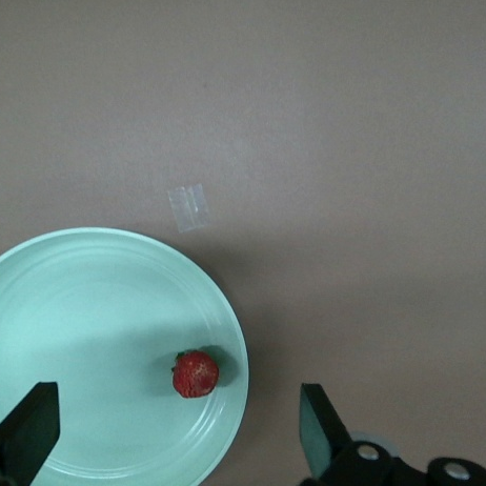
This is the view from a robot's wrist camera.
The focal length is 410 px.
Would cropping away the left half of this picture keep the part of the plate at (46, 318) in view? no
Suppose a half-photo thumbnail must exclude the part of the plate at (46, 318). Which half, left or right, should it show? right
